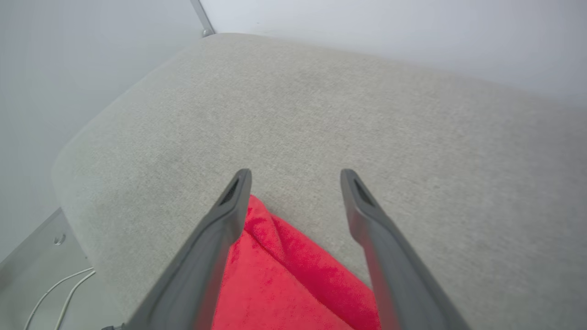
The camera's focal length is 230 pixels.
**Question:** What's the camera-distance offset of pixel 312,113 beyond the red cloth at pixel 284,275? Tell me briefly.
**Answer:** With the red cloth at pixel 284,275 set to zero depth, pixel 312,113 sits at 5.5 in.

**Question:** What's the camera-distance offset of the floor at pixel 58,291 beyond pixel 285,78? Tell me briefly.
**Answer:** With pixel 285,78 set to zero depth, the floor at pixel 58,291 sits at 11.3 in.

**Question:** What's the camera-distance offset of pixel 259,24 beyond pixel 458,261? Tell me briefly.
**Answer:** With pixel 458,261 set to zero depth, pixel 259,24 sits at 20.6 in.

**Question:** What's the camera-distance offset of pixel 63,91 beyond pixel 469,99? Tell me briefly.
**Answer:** With pixel 469,99 set to zero depth, pixel 63,91 sits at 13.5 in.

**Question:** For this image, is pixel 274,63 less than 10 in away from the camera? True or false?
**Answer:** false

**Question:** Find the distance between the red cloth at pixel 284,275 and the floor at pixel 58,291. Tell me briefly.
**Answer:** From the red cloth at pixel 284,275 to the floor at pixel 58,291 it is 36.7 in.

